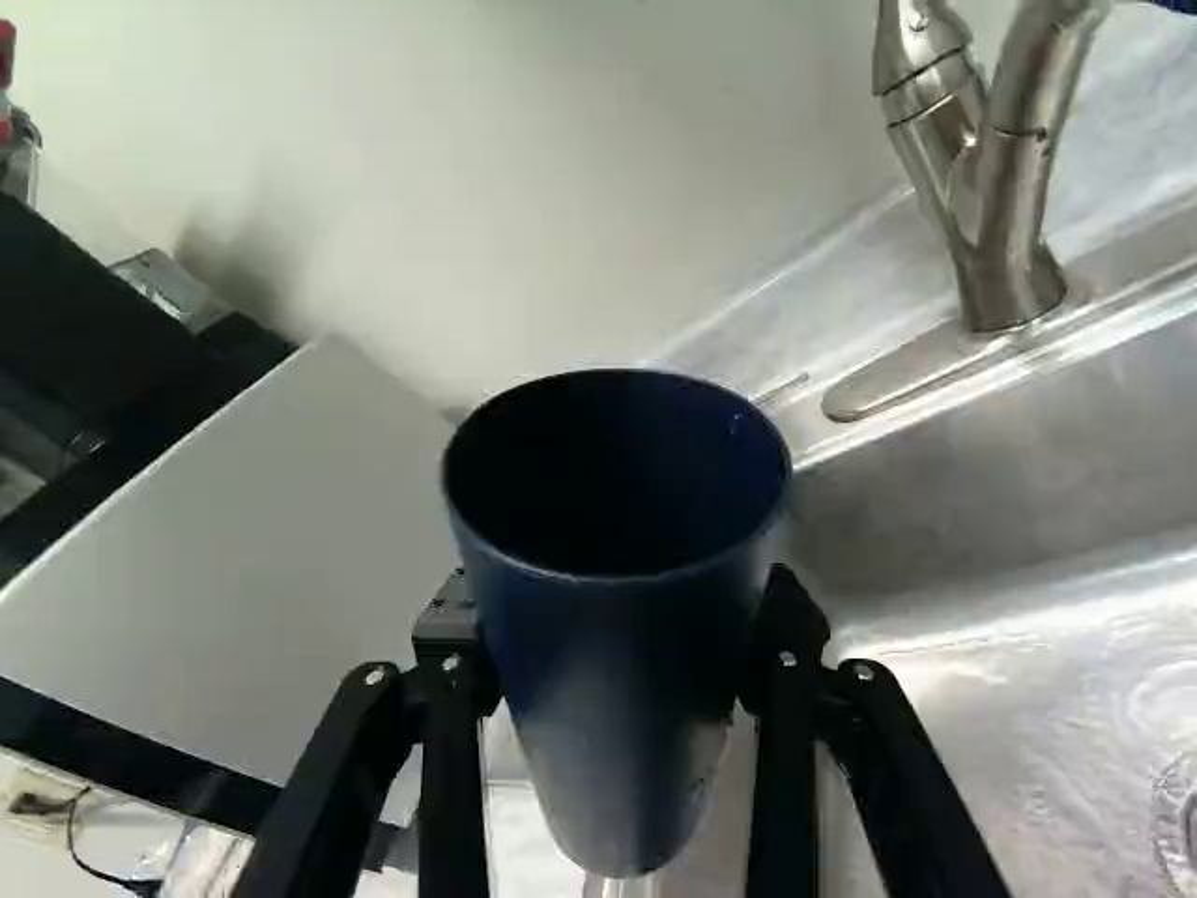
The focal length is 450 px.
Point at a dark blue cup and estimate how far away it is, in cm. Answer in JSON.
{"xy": [612, 496], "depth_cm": 16.0}
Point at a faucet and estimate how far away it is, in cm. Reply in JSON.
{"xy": [975, 148], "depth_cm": 21.5}
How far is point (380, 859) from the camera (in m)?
0.33
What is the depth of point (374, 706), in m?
0.11
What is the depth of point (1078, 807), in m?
0.27
